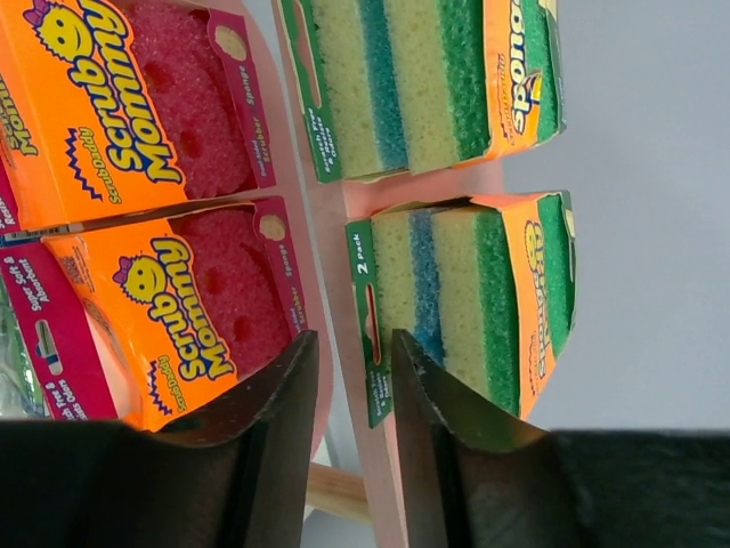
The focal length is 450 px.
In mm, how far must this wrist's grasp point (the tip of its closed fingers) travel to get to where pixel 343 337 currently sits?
8

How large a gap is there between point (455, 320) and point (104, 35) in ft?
0.650

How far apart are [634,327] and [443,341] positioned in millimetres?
404

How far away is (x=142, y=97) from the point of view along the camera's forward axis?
213 millimetres

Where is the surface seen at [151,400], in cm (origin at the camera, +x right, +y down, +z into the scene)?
(-10.2, 5.8, 21.2)

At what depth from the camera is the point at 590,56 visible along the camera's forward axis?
1.321 feet

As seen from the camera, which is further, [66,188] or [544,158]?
[544,158]

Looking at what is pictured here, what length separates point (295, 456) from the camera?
0.090m

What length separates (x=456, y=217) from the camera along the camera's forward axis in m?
0.133

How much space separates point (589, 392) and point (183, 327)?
457 millimetres

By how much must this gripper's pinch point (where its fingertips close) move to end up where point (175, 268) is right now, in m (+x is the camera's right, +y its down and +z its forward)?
(-0.093, -0.025, 0.077)

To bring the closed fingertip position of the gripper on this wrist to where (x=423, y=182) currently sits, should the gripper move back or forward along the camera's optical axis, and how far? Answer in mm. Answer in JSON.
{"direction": "forward", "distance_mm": 31}

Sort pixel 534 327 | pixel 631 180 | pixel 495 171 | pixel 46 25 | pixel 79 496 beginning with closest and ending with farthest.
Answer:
pixel 79 496 → pixel 534 327 → pixel 46 25 → pixel 495 171 → pixel 631 180

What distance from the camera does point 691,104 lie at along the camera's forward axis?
378 millimetres

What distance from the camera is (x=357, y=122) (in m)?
0.124

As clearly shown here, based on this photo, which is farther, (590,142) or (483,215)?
(590,142)

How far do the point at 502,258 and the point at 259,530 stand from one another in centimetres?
9.6

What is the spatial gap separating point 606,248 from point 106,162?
1.436 feet

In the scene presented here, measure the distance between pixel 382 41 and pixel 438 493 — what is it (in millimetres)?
105

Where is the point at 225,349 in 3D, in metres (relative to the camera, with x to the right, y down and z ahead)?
(-0.079, 0.041, 0.252)

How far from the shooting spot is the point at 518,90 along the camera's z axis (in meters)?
0.131

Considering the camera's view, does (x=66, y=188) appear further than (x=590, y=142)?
No

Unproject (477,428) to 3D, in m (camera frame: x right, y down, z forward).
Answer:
(0.018, 0.024, 0.072)

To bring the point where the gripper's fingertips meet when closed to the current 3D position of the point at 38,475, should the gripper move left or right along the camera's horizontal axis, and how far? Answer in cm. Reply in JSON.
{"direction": "left", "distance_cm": 2.0}

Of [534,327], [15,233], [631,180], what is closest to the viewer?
[534,327]

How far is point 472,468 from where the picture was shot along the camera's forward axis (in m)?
0.044

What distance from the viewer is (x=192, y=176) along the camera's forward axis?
0.237m
